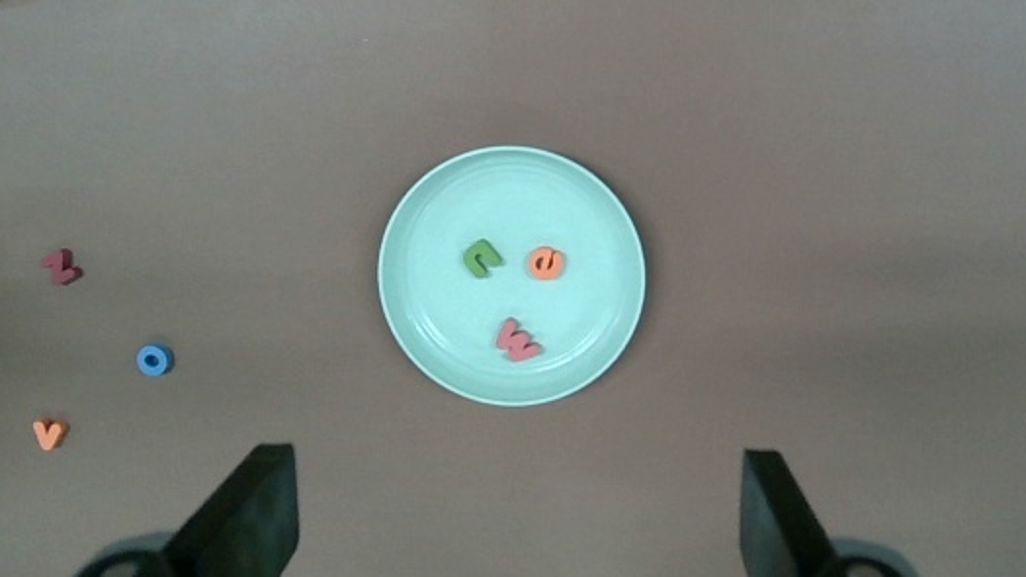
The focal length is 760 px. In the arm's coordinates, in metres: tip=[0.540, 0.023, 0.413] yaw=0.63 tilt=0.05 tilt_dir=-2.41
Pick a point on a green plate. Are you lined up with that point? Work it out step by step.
Green plate: at (436, 306)
Spot straight below the gripper: (582, 204)
Error right in the image ≈ -0.114 m
Error up in the image ≈ -0.079 m
Image right, in the arm's axes = (cos(yaw), sin(yaw)) = (cos(0.63), sin(0.63)) = (0.808, 0.589)
Image up, in the arm's axes = (-sin(yaw), cos(yaw)) = (-0.589, 0.808)
Move = error right × image right + error up × image up = -0.114 × (0.808, 0.589) + (-0.079) × (-0.589, 0.808) = (-0.046, -0.131) m
Goal = tip + move = (0.540, 0.023) + (-0.046, -0.131) = (0.494, -0.108) m
Length of the move = √((-0.046)² + (-0.131)²) = 0.139 m
Lined up (within 0.02 m)? 0.139 ≥ 0.02, so no
